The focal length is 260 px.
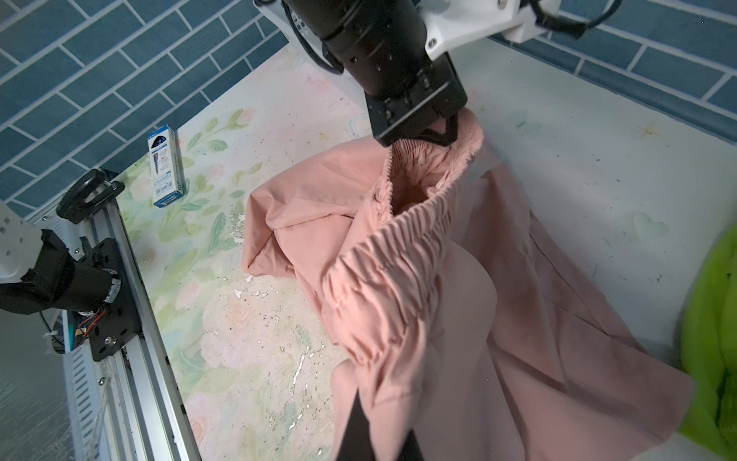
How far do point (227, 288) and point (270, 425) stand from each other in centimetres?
18.4

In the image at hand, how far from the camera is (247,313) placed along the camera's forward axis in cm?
35.9

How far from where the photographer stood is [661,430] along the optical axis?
0.22 metres

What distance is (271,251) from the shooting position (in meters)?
0.34

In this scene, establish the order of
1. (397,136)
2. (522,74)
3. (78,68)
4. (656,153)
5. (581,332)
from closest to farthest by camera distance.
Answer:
(397,136), (581,332), (656,153), (522,74), (78,68)

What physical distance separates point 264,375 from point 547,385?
1.035 ft

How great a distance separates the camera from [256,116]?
0.53 m

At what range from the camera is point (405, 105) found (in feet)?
0.62

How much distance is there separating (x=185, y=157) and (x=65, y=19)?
0.24 metres

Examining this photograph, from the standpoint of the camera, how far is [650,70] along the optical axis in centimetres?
35.3

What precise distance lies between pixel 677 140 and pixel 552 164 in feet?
0.49

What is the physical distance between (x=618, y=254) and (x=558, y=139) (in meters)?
0.17

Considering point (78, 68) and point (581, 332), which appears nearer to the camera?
point (581, 332)

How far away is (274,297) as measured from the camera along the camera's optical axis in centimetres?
36.0

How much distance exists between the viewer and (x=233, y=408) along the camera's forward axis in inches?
12.45

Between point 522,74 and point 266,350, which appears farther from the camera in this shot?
point 522,74

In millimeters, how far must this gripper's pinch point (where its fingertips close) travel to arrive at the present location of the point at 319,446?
252

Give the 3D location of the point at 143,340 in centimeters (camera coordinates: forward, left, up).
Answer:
(38.1, 34.0, -13.9)

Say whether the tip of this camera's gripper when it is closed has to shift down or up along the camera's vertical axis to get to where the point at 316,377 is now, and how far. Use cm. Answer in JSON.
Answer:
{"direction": "down", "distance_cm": 10.3}

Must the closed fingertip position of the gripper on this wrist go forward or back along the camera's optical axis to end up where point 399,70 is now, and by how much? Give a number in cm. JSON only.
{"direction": "forward", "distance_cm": 8.0}

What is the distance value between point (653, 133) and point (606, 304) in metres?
0.24

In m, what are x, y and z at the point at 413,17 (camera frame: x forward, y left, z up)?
(0.154, -0.024, 0.123)

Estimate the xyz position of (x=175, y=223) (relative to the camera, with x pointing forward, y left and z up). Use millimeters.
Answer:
(457, 351, 27)

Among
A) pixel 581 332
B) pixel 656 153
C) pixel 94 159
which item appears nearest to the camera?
pixel 581 332

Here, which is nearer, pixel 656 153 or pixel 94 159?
pixel 656 153

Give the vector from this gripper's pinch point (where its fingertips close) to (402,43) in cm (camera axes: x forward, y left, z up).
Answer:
(6.6, -1.9, 16.4)

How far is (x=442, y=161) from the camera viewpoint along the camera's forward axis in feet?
0.74
